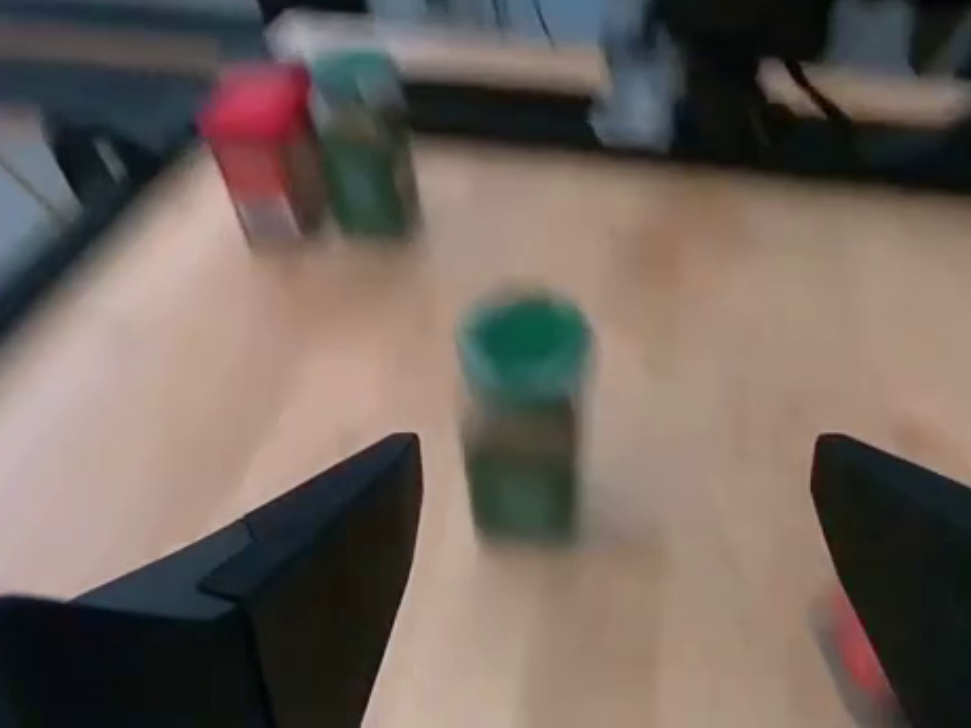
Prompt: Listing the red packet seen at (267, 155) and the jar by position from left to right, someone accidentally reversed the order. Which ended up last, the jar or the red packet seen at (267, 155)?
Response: the red packet

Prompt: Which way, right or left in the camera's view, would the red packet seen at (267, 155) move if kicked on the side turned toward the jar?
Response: left

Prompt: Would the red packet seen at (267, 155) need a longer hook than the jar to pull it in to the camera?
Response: yes

